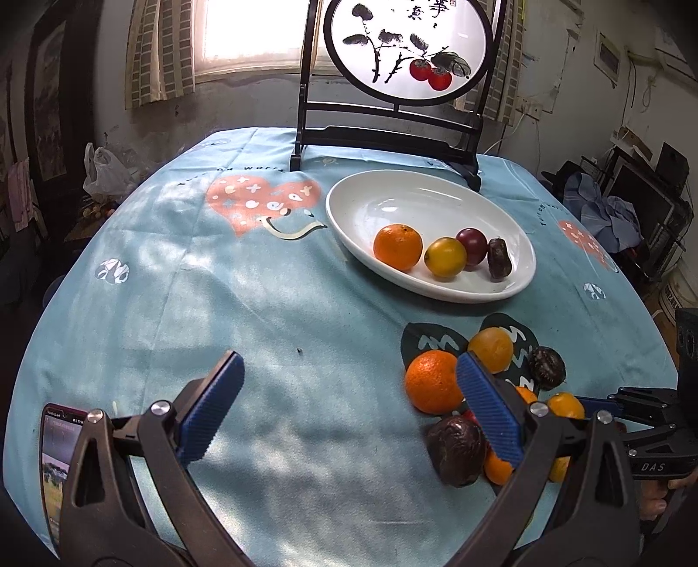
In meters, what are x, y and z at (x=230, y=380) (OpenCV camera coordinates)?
(-0.048, 0.042, 0.096)

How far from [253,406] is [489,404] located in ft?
0.464

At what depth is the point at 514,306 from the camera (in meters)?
0.249

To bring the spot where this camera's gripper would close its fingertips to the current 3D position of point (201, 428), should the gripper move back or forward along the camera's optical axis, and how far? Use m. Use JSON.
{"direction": "back", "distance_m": 0.063}

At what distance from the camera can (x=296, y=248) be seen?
268 millimetres

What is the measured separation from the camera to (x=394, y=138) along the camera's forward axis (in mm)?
463

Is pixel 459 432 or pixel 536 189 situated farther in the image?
pixel 536 189

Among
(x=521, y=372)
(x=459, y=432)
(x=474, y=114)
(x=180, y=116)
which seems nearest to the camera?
(x=459, y=432)

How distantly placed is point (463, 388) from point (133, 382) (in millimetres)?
218

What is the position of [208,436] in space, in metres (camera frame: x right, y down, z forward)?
(-0.048, 0.055, 0.071)

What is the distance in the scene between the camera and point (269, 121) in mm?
946

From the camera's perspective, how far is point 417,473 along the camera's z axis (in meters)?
0.131

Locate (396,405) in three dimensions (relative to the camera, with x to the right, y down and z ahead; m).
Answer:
(0.033, 0.088, 0.167)

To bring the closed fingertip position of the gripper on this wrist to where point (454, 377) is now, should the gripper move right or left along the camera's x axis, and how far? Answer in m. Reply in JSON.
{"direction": "right", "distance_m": 0.068}

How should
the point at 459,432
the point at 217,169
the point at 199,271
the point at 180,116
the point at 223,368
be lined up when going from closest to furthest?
1. the point at 223,368
2. the point at 459,432
3. the point at 199,271
4. the point at 217,169
5. the point at 180,116

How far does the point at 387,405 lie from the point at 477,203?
321 mm

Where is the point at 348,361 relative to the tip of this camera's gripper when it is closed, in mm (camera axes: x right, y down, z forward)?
(0, 27, 59)

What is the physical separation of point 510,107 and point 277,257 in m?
1.101

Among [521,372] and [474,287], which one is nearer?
[521,372]

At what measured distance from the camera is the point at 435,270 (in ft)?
0.794

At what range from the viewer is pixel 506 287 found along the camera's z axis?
24.2 centimetres

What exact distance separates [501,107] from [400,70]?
0.719 meters

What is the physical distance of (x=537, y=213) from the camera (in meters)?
0.417

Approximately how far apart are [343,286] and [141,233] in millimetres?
246

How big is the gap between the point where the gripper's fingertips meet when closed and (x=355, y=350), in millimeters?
68

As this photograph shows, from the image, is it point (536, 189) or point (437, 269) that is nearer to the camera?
point (437, 269)

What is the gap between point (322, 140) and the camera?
17.81 inches
